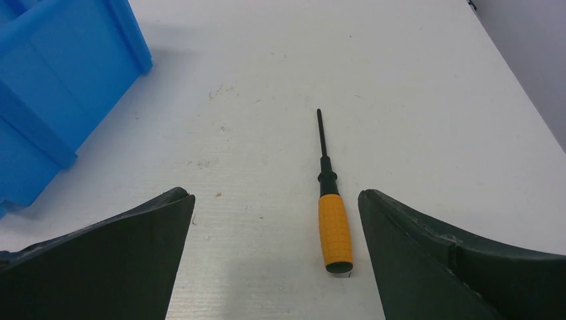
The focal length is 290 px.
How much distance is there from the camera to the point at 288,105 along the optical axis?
0.304 m

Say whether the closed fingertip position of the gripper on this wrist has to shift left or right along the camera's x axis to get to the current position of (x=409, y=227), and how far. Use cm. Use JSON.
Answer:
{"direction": "right", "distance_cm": 4.6}

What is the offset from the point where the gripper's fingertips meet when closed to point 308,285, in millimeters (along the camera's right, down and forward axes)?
(22, 70, 53)

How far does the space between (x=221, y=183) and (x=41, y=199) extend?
156mm

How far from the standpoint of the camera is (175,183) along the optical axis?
0.253 meters

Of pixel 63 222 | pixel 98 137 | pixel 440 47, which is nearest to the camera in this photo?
pixel 63 222

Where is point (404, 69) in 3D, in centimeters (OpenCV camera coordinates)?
(14.2, -10.4, 33.2)

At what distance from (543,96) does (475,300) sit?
14.98 inches

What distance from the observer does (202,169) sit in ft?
0.856

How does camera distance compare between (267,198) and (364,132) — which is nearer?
(267,198)

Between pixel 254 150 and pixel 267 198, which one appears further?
pixel 254 150

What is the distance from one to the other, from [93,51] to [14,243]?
0.576 ft

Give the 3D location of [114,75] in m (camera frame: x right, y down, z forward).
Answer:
(-0.173, -0.088, 0.298)

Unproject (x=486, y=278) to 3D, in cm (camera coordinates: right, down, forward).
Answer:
(4.3, 2.5, 6.0)

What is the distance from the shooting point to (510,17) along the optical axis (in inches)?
15.03

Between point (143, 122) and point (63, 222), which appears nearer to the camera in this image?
point (63, 222)

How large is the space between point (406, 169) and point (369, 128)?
0.176 ft

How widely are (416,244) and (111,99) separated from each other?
12.54 inches

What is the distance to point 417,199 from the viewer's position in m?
0.238

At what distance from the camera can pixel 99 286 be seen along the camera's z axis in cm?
7.5

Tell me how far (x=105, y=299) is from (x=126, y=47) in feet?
0.978

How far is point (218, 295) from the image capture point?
200mm

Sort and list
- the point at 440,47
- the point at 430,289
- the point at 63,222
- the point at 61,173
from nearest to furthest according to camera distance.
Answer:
the point at 430,289 < the point at 63,222 < the point at 61,173 < the point at 440,47

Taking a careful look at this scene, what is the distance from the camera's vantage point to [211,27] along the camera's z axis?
39.0 cm

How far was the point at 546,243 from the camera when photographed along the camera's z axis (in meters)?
0.216

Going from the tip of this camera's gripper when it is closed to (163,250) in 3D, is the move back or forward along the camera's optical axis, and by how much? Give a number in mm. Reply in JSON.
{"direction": "back", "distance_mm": 34}

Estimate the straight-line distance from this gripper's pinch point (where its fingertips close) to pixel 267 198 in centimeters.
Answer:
9.5
